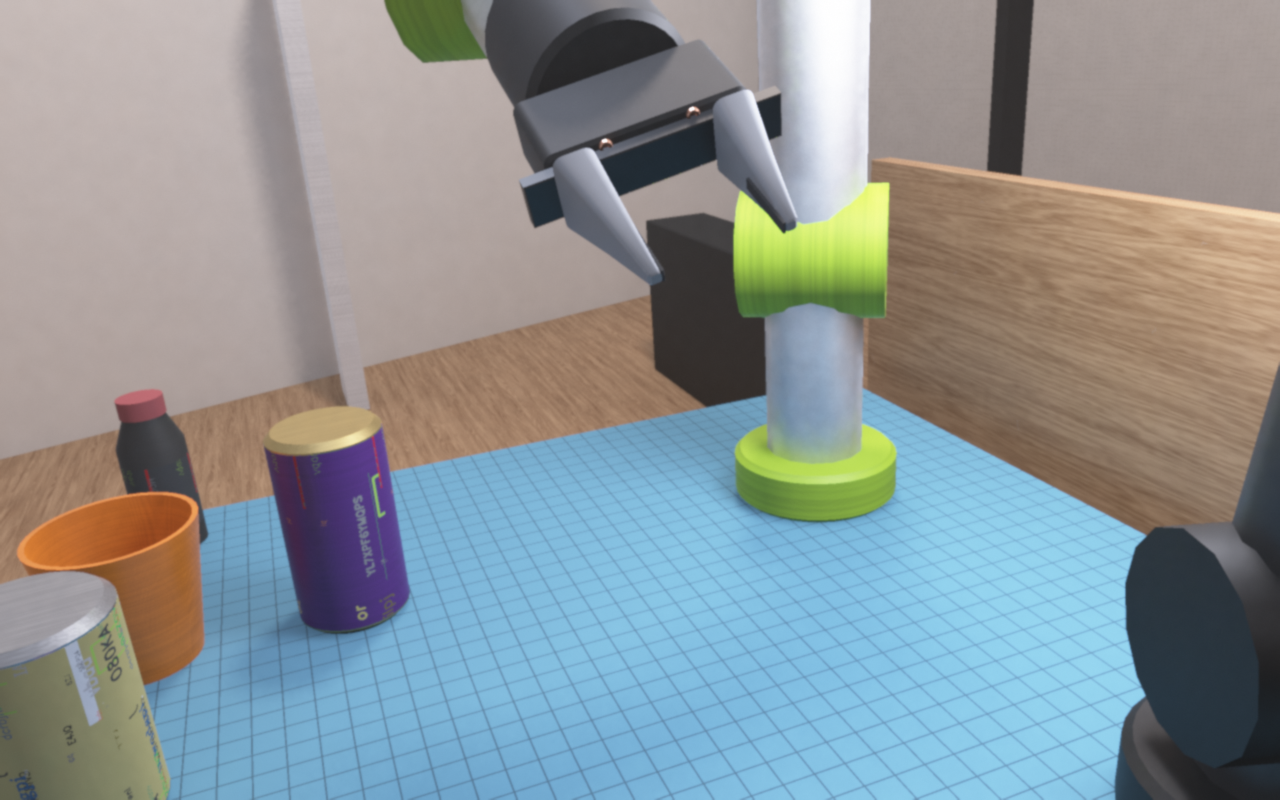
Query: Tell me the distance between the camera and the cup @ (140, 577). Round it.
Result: 52 centimeters
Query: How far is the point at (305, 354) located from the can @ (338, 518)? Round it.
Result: 274 centimeters
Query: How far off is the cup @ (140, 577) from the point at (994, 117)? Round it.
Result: 195 centimeters
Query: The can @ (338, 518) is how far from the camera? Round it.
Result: 55 centimeters
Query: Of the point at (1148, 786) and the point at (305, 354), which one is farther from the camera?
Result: the point at (305, 354)
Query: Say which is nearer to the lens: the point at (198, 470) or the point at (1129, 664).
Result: the point at (1129, 664)
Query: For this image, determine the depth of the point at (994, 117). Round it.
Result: 205 centimeters
